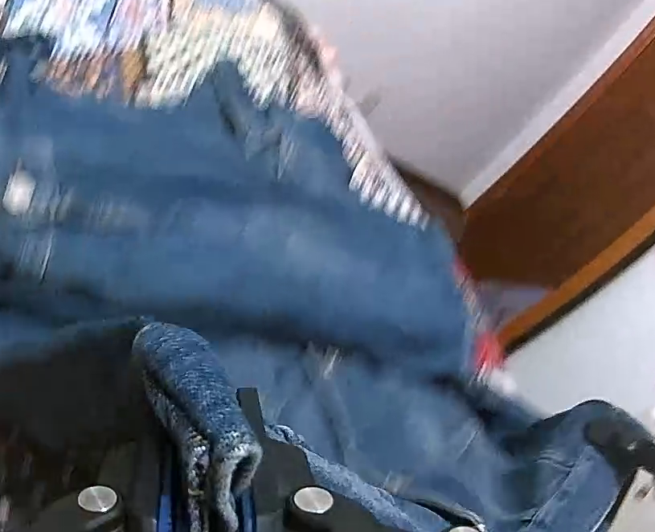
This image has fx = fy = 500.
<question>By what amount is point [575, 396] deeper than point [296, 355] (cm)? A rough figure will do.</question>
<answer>About 91 cm.</answer>
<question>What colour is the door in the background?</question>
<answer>The door is brown.</answer>
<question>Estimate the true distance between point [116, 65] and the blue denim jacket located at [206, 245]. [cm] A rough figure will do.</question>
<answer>About 29 cm, straight-line.</answer>
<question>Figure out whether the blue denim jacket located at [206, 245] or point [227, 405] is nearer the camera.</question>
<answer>It's point [227, 405].</answer>
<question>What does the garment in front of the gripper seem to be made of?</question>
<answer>Denim fabric</answer>
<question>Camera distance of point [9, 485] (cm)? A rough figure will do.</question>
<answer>Around 19 cm.</answer>
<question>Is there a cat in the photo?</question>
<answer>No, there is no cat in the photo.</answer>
